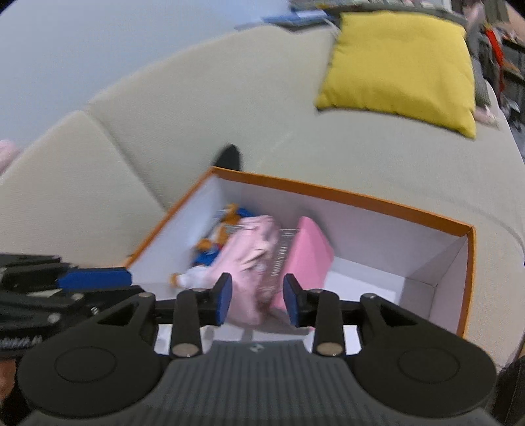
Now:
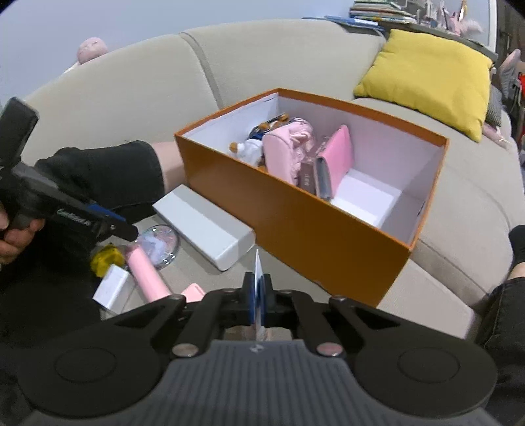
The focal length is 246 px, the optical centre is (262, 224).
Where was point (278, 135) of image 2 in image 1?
hidden
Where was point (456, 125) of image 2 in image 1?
[446, 123]
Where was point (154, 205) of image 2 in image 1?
hidden
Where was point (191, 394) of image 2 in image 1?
on the gripper
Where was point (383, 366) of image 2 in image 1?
on the gripper
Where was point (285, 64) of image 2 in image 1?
[223, 103]
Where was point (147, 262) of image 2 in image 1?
out of view
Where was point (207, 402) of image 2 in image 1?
on the gripper
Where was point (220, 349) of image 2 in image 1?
on the gripper
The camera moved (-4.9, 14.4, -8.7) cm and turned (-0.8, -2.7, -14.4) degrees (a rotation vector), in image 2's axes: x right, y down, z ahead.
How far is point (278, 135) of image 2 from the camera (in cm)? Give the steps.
Match in image 1: hidden, so can't triangulate
Estimated depth ≈ 28.2 cm
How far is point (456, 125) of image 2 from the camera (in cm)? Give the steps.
Match in image 1: (446, 123)
Lens distortion: too large to triangulate
Estimated depth ≈ 45.4 cm
